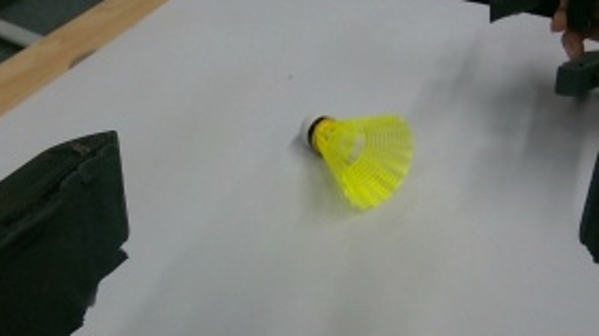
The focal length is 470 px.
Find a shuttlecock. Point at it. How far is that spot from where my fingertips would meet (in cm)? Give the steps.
Where the fingertips would meet: at (349, 163), depth: about 11.4 cm
Shuttlecock: at (364, 146), depth: about 32.2 cm
Forward = object depth - fingertip depth = 32.2 - 11.4 = 20.8 cm
Right of the fingertips: about 2.8 cm
Down from the fingertips: about 0.2 cm
Distance = sqrt(forward^2 + right^2 + down^2) = sqrt(20.8^2 + 2.8^2 + 0.2^2) = 21.0 cm
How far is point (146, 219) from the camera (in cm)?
30.5
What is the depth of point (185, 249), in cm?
29.0
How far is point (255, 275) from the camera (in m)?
0.277
